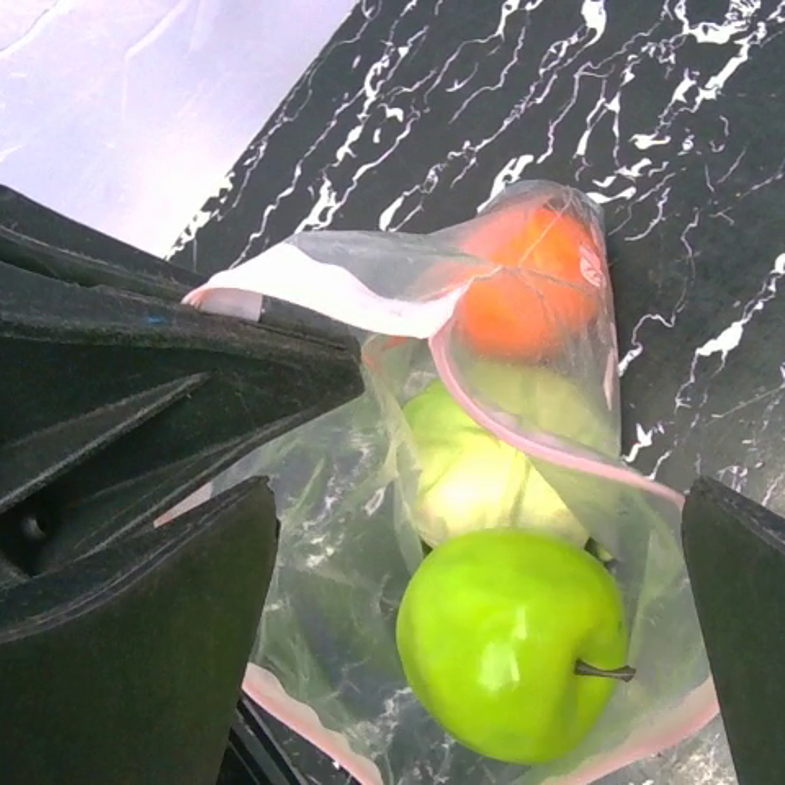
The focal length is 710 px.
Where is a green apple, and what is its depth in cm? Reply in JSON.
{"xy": [512, 638], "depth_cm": 21.6}
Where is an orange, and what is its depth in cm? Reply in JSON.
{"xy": [530, 306], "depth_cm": 31.9}
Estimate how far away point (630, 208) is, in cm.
43.2
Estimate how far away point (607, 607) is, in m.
0.235
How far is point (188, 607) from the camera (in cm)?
10.4
